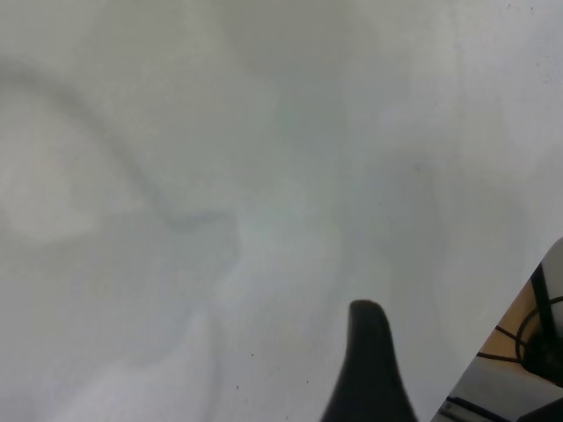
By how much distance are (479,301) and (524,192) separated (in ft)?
0.265

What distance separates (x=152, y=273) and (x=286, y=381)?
9.0cm

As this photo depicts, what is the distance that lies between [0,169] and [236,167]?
3.19 inches

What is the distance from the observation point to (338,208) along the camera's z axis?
0.816 ft

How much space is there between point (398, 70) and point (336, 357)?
143mm

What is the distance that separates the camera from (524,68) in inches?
13.41

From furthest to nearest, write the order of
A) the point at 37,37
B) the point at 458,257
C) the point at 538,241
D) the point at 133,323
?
1. the point at 538,241
2. the point at 458,257
3. the point at 133,323
4. the point at 37,37

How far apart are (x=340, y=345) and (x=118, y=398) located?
4.49 inches

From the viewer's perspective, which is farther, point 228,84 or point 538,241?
point 538,241

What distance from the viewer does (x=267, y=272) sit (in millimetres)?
226

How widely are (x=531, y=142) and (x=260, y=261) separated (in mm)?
231

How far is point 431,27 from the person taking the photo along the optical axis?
0.895 ft

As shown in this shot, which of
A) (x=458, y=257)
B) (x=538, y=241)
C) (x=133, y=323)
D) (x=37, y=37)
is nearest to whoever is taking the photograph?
(x=37, y=37)

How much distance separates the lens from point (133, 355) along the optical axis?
0.627 feet

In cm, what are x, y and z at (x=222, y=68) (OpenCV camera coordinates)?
(-2.4, -5.4, 19.5)

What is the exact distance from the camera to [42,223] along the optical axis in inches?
6.43

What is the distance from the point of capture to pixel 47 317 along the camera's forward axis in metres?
0.169

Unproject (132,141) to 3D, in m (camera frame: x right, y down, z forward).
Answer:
(-0.051, -0.025, 0.177)

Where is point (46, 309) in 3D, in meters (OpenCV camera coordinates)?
(-0.075, 0.028, 0.168)

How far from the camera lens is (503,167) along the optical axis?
341 millimetres

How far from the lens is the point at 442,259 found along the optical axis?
12.26 inches

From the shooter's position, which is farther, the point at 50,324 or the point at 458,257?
the point at 458,257

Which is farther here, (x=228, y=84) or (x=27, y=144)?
(x=228, y=84)
